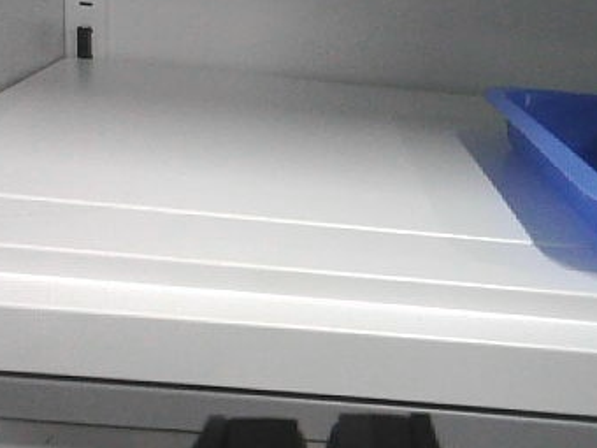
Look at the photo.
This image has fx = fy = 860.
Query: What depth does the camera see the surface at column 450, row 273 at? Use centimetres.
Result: 31.2 centimetres
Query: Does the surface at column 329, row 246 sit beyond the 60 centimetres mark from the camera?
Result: no
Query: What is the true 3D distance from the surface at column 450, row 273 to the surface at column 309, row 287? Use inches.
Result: 2.1 inches
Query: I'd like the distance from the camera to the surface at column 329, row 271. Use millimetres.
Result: 298 millimetres
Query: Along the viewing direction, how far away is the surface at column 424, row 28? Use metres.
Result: 0.680 metres
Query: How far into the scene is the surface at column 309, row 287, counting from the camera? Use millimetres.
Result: 296 millimetres
